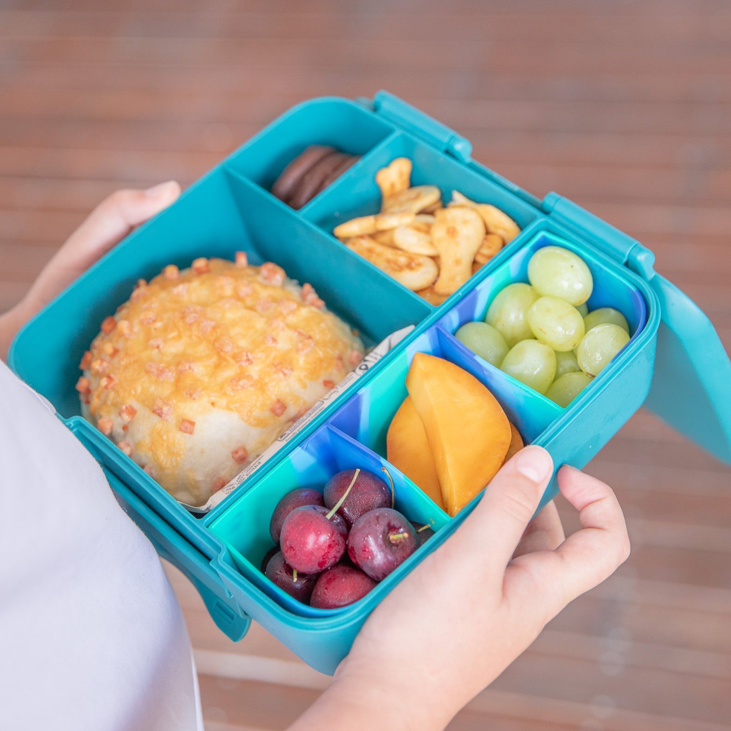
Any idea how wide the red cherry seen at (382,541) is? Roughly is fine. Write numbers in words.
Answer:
Two centimetres.
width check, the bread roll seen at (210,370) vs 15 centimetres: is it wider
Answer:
Nope.
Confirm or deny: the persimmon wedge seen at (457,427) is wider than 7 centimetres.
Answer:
Nope.
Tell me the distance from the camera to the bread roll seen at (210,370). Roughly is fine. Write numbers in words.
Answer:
Forty-three centimetres.
